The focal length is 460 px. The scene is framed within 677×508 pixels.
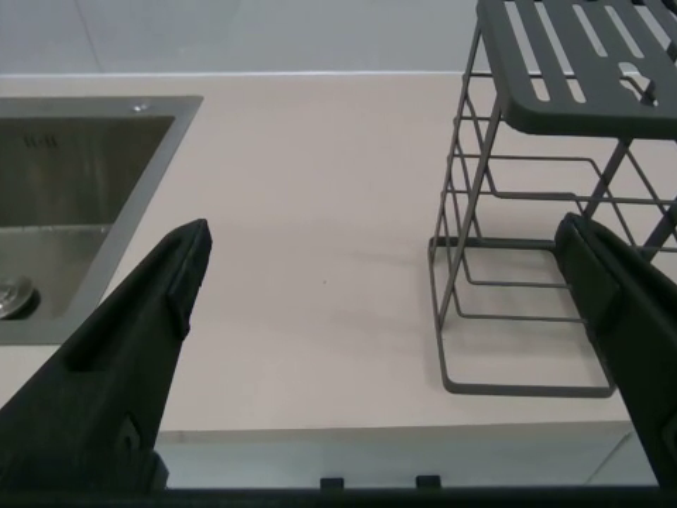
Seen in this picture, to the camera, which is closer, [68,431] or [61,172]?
[68,431]

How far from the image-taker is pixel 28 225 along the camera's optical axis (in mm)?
683

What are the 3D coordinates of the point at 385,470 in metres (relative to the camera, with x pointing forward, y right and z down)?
(0.359, 0.037, 0.171)

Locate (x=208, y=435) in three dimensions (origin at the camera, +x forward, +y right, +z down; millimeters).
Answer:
(297, -84, 117)

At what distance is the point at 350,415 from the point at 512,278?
184 millimetres

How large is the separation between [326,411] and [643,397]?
0.236 meters

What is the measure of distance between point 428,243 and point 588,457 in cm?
21.7

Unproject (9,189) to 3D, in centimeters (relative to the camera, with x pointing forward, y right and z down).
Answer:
(65.6, -46.0, -9.0)

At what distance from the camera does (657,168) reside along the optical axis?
0.515 meters

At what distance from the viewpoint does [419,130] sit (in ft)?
1.906

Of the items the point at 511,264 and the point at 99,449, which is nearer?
the point at 99,449

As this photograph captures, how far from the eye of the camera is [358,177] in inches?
19.83

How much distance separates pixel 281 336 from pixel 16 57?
2.170 feet

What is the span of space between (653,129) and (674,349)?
14.1cm

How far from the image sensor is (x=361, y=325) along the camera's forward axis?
35.5 centimetres

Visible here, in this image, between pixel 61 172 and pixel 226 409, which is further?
pixel 61 172

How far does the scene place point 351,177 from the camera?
1.652ft

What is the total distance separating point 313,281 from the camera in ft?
1.277

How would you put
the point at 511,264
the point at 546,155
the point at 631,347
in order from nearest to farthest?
the point at 631,347
the point at 511,264
the point at 546,155

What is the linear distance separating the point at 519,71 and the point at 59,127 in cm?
60.8

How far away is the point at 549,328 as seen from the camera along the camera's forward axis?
1.139 ft

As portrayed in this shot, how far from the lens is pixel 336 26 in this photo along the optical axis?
675 millimetres

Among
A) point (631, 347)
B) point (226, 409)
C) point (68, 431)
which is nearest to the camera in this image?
point (68, 431)
